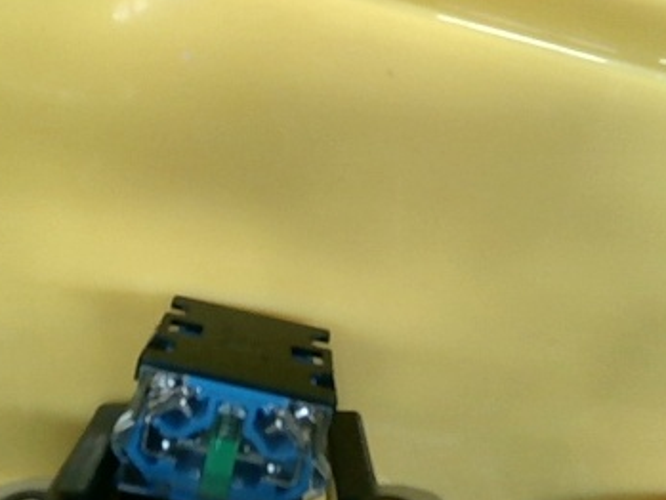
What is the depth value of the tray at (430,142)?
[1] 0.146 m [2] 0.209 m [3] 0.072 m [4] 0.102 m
[1]
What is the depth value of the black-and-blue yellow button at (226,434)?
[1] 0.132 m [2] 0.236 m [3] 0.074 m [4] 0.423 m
[1]
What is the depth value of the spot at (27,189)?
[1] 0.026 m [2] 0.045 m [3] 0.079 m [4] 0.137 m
[4]
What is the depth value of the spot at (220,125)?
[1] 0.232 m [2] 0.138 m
[2]
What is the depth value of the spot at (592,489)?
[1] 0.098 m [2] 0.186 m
[2]
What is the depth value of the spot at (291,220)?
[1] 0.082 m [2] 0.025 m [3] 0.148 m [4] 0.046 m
[3]
